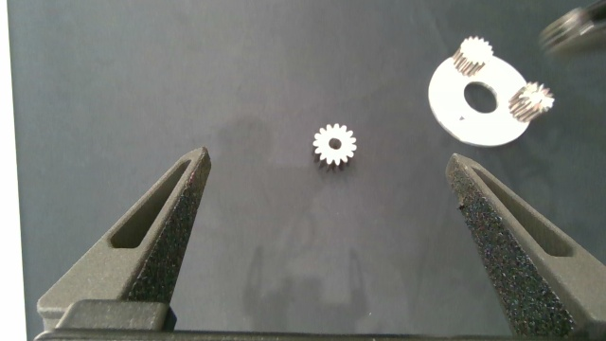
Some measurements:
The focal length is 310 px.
Prompt: To grasp the smaller gear located at (335,140), what opening width is needed?
[A] 1.0 inches
[B] 1.8 inches
Response: B

Prompt: From this vantage point, how far off is the smaller gear located at (335,140)?
[A] 20.6 inches
[B] 10.1 inches
[C] 14.4 inches
Response: C

